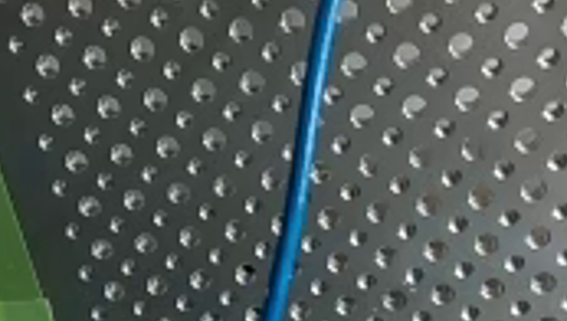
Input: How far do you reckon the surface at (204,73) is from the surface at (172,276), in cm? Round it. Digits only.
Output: 9
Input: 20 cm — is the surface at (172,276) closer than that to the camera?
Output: No.
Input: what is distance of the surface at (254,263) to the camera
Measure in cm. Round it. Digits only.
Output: 41
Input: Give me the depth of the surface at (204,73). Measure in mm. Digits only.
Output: 390
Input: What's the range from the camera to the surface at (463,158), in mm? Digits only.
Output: 387
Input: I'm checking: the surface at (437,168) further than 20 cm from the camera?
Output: Yes.
